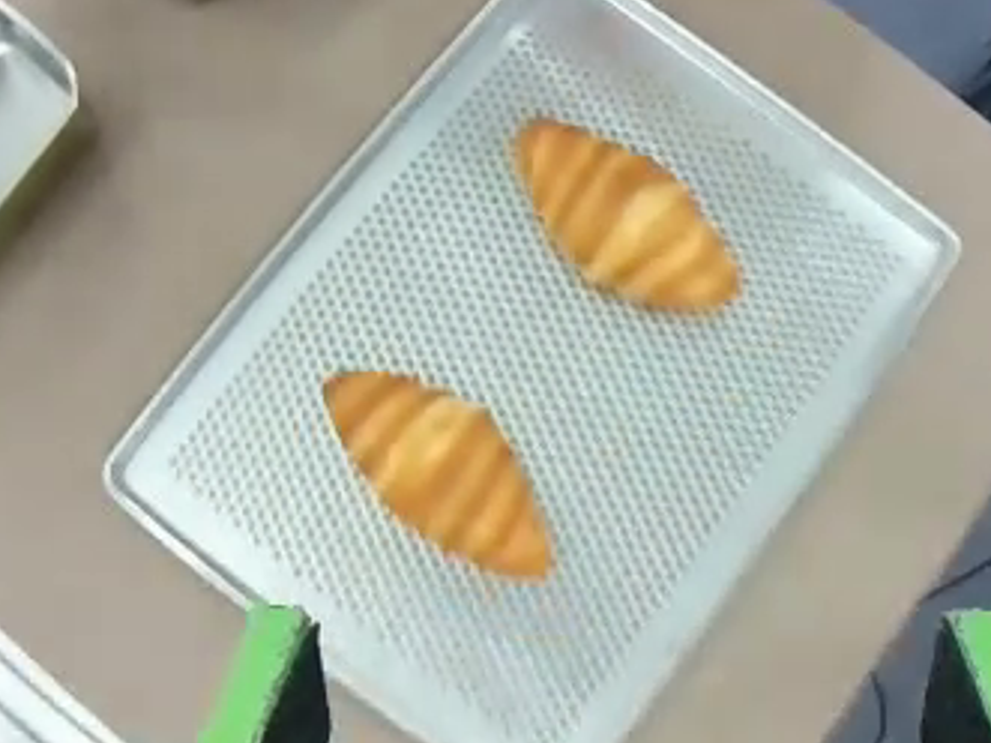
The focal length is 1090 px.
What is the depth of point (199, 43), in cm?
59.6
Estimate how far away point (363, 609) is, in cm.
54.8
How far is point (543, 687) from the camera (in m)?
0.55
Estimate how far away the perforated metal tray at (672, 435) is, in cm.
60.0
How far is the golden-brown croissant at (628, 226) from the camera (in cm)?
59.0
